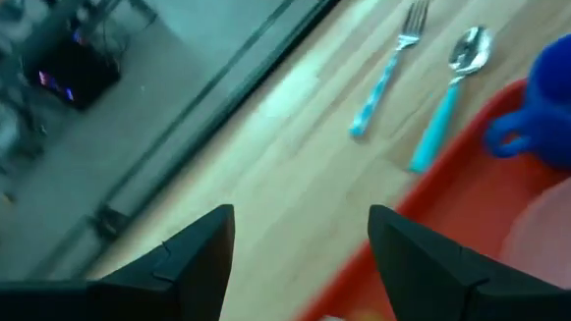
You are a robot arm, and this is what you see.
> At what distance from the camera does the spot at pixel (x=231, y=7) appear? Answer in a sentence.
It's about 231.7 centimeters away.
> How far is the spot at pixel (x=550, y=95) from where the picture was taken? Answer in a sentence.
I'd say 27.0 centimeters.
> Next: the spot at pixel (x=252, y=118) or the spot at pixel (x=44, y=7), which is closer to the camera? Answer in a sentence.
The spot at pixel (x=252, y=118) is in front.
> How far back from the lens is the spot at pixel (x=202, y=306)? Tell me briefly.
Approximately 7.2 centimeters.
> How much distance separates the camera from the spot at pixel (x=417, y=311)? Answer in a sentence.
That's 7.8 centimeters.
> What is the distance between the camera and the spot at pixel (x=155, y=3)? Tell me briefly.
Looks like 289.4 centimeters.
